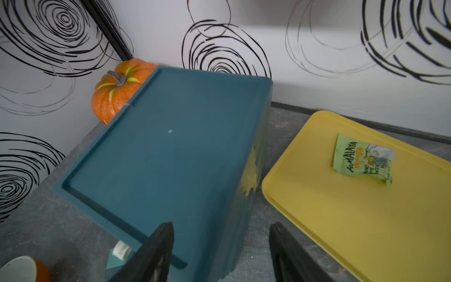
Robot, is the green packet at (359, 158) under 20 cm from your finger tips? True or false? false
